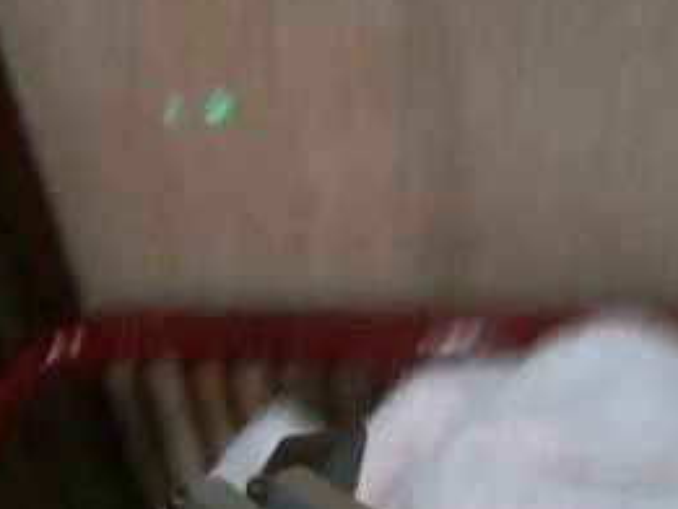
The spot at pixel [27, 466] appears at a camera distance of 0.405 m.
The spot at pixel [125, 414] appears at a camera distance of 0.408 m.
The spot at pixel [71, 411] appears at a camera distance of 0.408 m.
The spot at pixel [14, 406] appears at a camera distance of 0.393 m.
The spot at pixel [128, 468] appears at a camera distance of 0.419 m.
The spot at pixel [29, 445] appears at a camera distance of 0.405 m.
